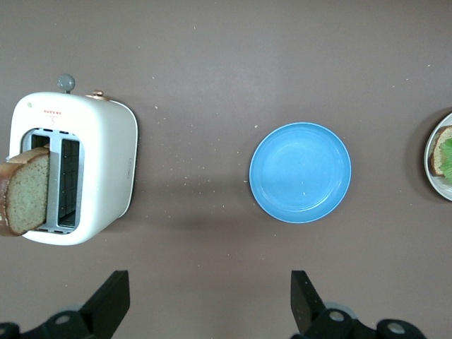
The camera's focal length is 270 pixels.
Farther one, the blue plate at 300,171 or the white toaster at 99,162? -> The blue plate
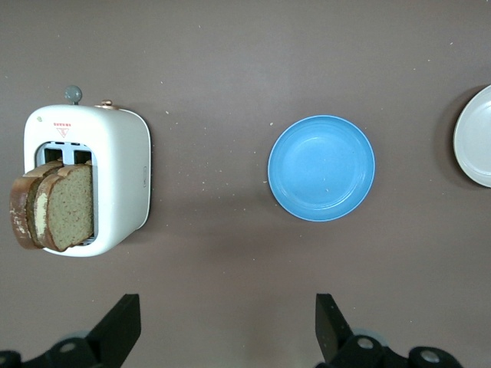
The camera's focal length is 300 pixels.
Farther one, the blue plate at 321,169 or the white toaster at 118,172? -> The blue plate
